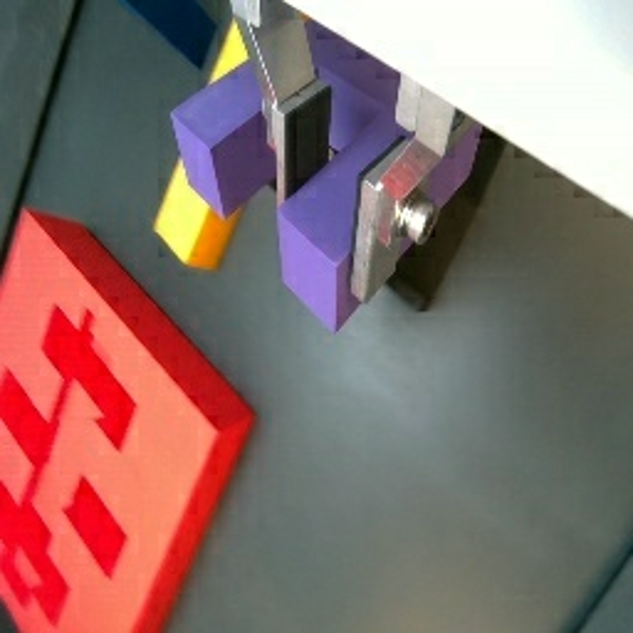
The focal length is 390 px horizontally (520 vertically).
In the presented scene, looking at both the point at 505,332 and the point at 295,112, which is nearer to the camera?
the point at 295,112

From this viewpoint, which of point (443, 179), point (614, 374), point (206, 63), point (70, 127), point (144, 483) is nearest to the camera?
point (443, 179)

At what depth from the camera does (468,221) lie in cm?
24.0

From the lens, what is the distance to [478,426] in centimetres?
24.4

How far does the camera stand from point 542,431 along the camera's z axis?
0.756 ft

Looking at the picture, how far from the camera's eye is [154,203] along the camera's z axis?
1.113ft

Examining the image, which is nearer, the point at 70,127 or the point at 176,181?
the point at 176,181

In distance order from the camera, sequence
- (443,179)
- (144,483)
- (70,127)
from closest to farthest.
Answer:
(443,179)
(144,483)
(70,127)

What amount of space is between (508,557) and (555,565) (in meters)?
0.025

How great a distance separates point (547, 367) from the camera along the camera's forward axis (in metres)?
0.230

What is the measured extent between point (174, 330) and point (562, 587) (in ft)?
0.988

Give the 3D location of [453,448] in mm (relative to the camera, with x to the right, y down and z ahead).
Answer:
(93, 63, 249)

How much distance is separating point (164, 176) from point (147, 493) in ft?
0.643

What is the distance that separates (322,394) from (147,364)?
12.6 centimetres

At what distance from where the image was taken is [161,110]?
1.104 feet

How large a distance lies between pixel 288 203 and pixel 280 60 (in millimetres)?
38

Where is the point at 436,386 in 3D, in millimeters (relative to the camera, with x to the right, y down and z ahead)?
(83, 33, 253)

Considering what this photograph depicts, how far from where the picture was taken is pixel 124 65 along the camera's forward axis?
35.2 centimetres

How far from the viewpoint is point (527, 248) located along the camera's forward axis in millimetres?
233

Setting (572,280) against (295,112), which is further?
(572,280)

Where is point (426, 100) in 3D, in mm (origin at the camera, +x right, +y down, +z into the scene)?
(31, -44, 103)

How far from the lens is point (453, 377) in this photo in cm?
24.9

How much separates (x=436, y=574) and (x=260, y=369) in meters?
0.162
